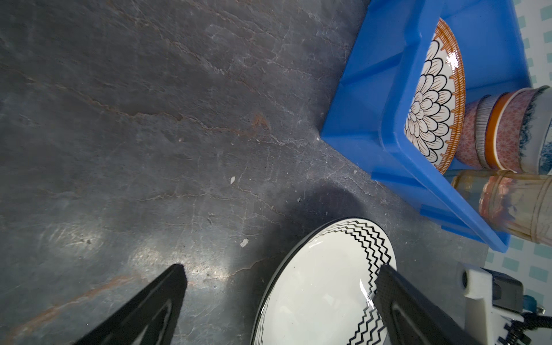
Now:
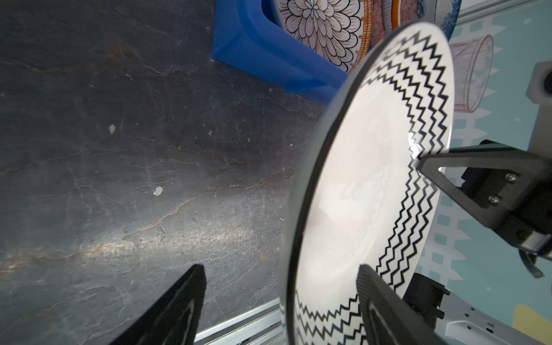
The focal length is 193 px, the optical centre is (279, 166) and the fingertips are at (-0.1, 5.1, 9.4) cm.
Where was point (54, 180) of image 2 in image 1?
[180, 212]
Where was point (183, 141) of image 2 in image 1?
[276, 202]
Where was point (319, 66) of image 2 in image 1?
[427, 175]
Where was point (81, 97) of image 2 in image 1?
[223, 151]
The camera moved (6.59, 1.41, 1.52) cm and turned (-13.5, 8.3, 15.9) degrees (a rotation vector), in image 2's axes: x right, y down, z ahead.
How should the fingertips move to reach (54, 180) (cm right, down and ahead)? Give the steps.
In image 1: (180, 212)
Lens distortion: small
With the camera's turn undone = (180, 212) rotated by (13.5, -8.3, -15.9) degrees = (159, 198)
Disparity in x = 159 - 54 = 105 px
Pixels from centre = 159 - 279 = -120 px
Depth = (focal length * move right - pixels from centre * move ahead) / disparity = (193 * 6.59 - (-120) * 1.52) / 105 = (1271.87 - (-182.4)) / 105 = 1454.27 / 105 = 13.9 cm
Right of the camera = (x - centre x) * depth / focal length = (54 - 279) * 13.9 / 193 = -16.2 cm
Down from the camera = (y - centre y) * depth / focal length = (180 - 166) * 13.9 / 193 = 1.0 cm
From the fingertips = (right, down, depth) - fingertips = (-16.2, 1.0, 13.9) - (-0.1, 5.1, 9.4) = (-16.1, -4.1, 4.5) cm
Between the fingers? no
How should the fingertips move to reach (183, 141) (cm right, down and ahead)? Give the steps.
In image 1: (276, 202)
Lens distortion: small
With the camera's turn undone = (276, 202) rotated by (13.5, -8.3, -15.9) degrees = (252, 160)
Disparity in x = 252 - 183 = 69 px
Pixels from centre = 252 - 279 = -27 px
Depth = (focal length * move right - pixels from centre * move ahead) / disparity = (193 * 6.59 - (-27) * 1.52) / 69 = (1271.87 - (-41.04)) / 69 = 1312.91 / 69 = 19.0 cm
Right of the camera ~ -9.5 cm
Down from the camera ~ -2.3 cm
From the fingertips = (right, down, depth) - fingertips = (-9.5, -2.3, 19.0) - (-0.1, 5.1, 9.4) = (-9.4, -7.4, 9.6) cm
Between the fingers? no
